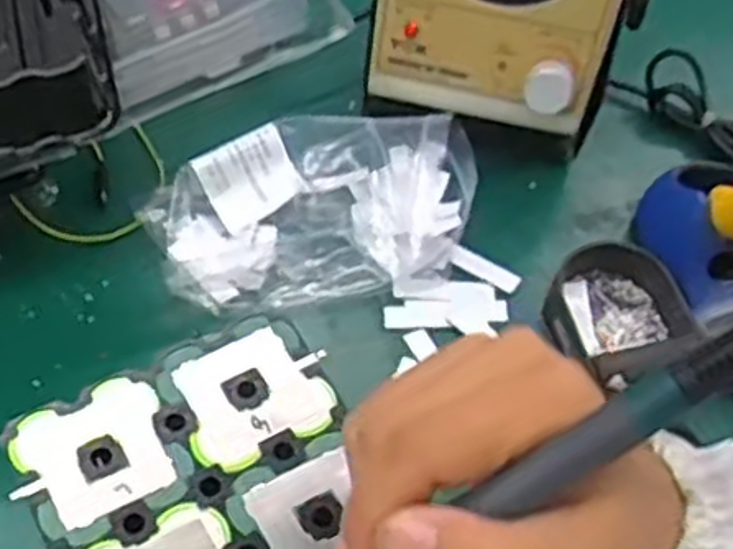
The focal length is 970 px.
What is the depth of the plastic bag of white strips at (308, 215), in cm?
62.4
